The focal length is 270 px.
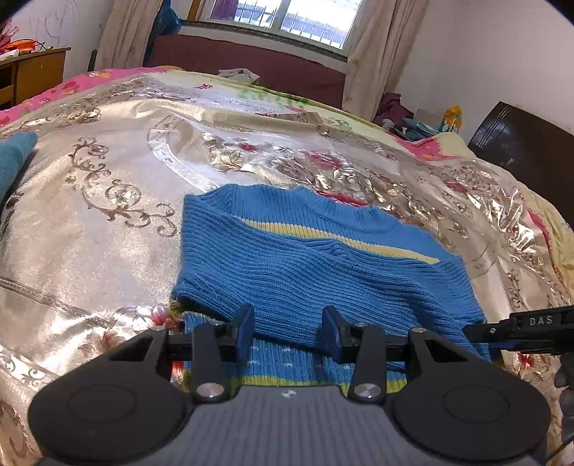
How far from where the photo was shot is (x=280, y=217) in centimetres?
27.1

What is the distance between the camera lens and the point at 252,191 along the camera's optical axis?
0.287 m

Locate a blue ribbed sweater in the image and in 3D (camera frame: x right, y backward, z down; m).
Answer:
(323, 258), at (0.029, -0.222, 0.008)

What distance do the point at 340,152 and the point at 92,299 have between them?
0.571 meters

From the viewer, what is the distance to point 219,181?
304mm

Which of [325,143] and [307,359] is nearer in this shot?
[307,359]

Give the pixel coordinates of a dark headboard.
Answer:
[520,143]

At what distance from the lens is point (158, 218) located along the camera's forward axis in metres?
0.217

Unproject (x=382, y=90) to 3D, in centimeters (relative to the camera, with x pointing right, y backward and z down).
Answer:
(73.5, -173.8, -123.9)

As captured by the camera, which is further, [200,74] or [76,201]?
[200,74]

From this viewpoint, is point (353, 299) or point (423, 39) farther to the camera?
point (423, 39)

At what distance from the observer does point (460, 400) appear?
0.158 ft

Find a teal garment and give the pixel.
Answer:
[14, 158]

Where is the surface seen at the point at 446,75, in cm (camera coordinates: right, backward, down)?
(125.5, -151.6, -137.9)

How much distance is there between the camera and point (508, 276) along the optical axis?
421 millimetres

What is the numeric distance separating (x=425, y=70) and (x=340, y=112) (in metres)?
1.423

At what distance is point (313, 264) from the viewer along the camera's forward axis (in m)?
0.214

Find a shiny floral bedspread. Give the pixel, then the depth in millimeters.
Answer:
(108, 233), 181 millimeters

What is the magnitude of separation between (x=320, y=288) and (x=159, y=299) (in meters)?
0.116

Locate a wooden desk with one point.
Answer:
(32, 75)

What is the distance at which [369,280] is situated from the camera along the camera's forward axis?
22.0cm

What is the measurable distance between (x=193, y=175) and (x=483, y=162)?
110.4 cm
